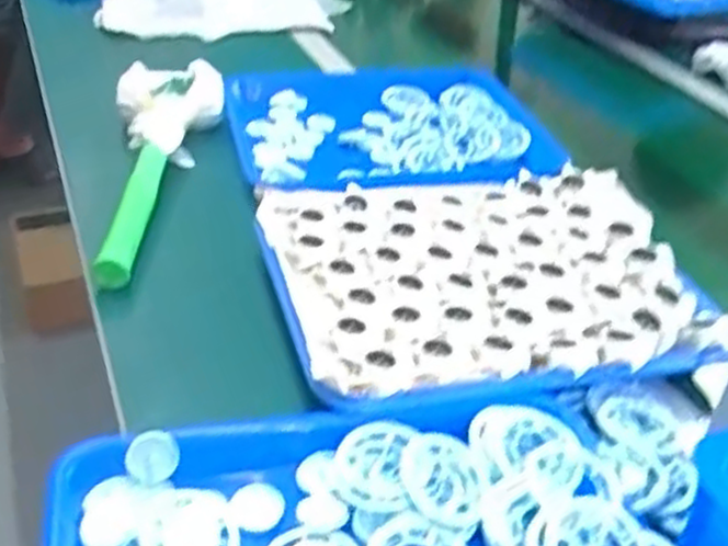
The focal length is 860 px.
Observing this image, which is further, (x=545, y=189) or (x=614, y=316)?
(x=545, y=189)

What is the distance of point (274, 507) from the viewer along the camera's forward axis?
526mm

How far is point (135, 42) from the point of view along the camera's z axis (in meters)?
1.157

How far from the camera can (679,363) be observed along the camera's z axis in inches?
25.64

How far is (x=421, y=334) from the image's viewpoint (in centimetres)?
63.5

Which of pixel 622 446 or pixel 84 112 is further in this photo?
pixel 84 112

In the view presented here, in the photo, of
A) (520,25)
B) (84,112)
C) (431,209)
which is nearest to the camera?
(431,209)

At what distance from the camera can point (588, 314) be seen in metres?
0.674

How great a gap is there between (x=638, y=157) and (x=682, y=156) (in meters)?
0.083

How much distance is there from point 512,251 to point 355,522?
0.290 m

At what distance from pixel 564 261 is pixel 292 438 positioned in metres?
0.291

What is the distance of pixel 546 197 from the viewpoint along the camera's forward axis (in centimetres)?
79.3

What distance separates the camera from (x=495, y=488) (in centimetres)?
53.3

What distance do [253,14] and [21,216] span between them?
0.771 meters

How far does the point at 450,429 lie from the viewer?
0.570 m

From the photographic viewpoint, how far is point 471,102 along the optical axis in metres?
0.997

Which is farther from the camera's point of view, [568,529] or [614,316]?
[614,316]

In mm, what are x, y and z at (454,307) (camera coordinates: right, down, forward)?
(68, 25, 661)

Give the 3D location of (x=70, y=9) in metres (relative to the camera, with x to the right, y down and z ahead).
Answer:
(-0.457, -0.410, 1.273)

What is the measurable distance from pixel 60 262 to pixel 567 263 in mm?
1227

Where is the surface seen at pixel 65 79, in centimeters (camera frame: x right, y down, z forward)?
(-48.4, -31.3, 133.5)

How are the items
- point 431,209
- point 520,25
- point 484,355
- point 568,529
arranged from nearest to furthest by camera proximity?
point 568,529 < point 484,355 < point 431,209 < point 520,25

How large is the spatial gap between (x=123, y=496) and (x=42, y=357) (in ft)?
4.938
